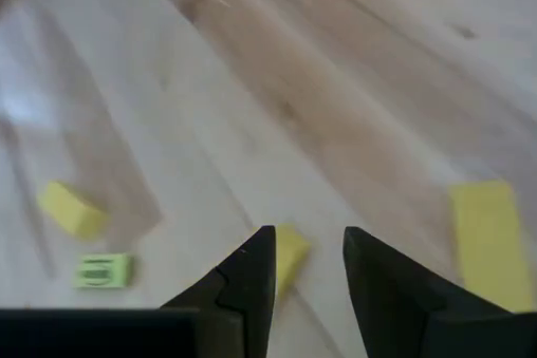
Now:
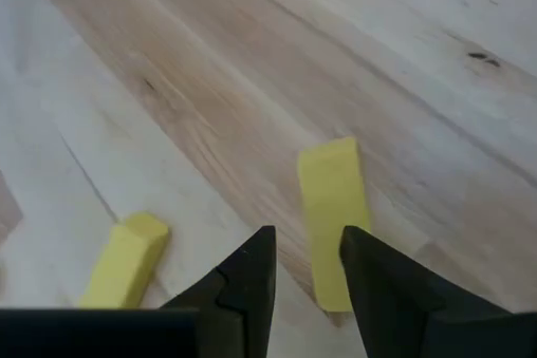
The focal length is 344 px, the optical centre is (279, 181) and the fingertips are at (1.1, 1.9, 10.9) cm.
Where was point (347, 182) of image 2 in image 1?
[502, 225]
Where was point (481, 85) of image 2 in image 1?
out of view
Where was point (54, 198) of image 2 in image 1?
[194, 204]
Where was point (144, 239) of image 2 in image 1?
[289, 250]
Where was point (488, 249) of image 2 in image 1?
out of view
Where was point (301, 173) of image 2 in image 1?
[455, 211]
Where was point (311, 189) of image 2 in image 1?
[465, 227]
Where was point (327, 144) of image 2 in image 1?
[476, 185]
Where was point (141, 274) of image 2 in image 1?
[285, 282]
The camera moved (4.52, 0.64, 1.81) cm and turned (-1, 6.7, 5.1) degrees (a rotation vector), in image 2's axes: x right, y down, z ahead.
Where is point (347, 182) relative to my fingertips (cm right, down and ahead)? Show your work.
Match in image 1: (502, 225)
Lens distortion: small
With the camera's turn undone = (502, 225) rotated by (1, -6.7, -5.1) degrees = (451, 199)
Shift in x = 451 - 347 = 104 px
Pixels from centre = 451 - 279 = 172 px
Depth = (focal length × move right - pixels from centre × move ahead) / shift = (344 × 4.52 - 172 × 1.81) / 104 = (1554.88 - 311.32) / 104 = 1243.56 / 104 = 12.0 cm
Right of the camera = (x - centre x) × depth / focal length = (347 - 279) × 12.0 / 344 = 2.4 cm
Down from the camera = (y - centre y) × depth / focal length = (182 - 181) × 12.0 / 344 = 0.0 cm
From the fingertips = (right, down, depth) - fingertips = (2.4, 0.0, 12.0) - (1.1, 1.9, 10.9) = (1.3, -1.9, 1.1) cm
Between the fingers? no
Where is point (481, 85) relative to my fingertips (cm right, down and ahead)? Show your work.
Match in image 1: out of view, so can't triangulate
Estimated depth ≈ 11.7 cm
Right of the camera = (x - centre x) × depth / focal length = (481 - 279) × 11.7 / 344 = 6.9 cm
Down from the camera = (y - centre y) × depth / focal length = (85 - 181) × 11.7 / 344 = -3.3 cm
From the fingertips = (right, down, depth) - fingertips = (6.9, -3.3, 11.7) - (1.1, 1.9, 10.9) = (5.8, -5.2, 0.8) cm
Between the fingers? no
